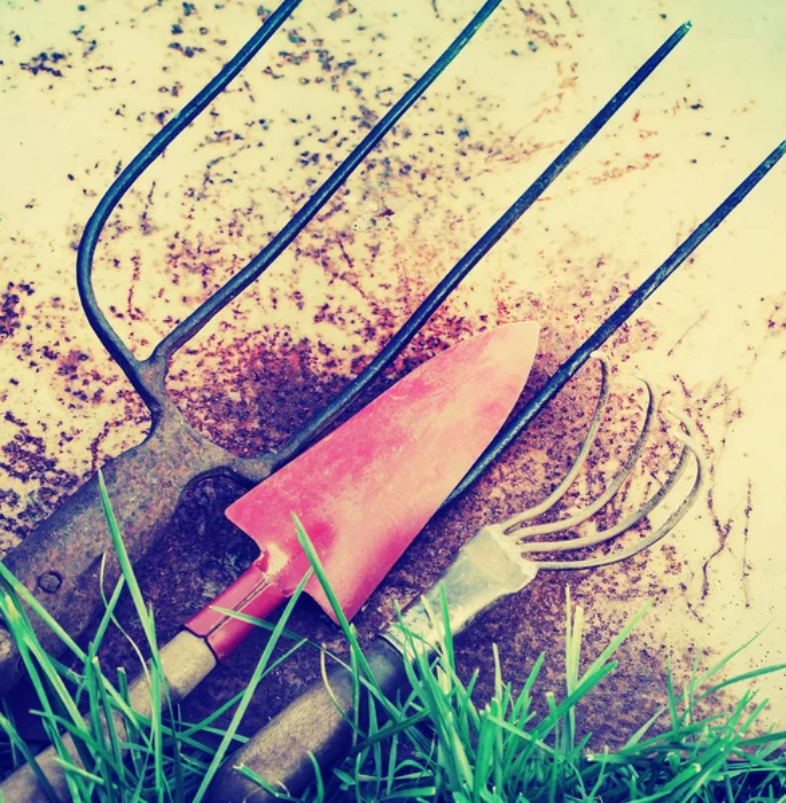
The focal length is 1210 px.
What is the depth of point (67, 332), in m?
0.568
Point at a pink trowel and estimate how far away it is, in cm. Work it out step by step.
Location: (374, 481)
Edges: (205, 639), (537, 328)
Size in pixels = sqrt((537 - 205)^2 + (639 - 328)^2) = 455 px
Actual size: about 20.5 cm
Depth = focal length * actual size / size in pixels = 1210 * 20.5 / 455 = 54.5 cm
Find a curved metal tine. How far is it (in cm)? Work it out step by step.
Location: (480, 252)
Edges: (287, 457), (688, 23)
Size in pixels = sqrt((688 - 287)^2 + (457 - 23)^2) = 591 px
Actual size: about 27.6 cm
Depth = focal length * actual size / size in pixels = 1210 * 27.6 / 591 = 56.5 cm
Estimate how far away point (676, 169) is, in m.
0.596
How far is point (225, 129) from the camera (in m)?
0.594
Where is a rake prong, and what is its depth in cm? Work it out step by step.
Location: (635, 515)
Edges: (538, 569), (703, 459)
Size in pixels = sqrt((703 - 538)^2 + (569 - 459)^2) = 198 px
Actual size: about 9.0 cm
Depth = focal length * actual size / size in pixels = 1210 * 9.0 / 198 = 55.0 cm
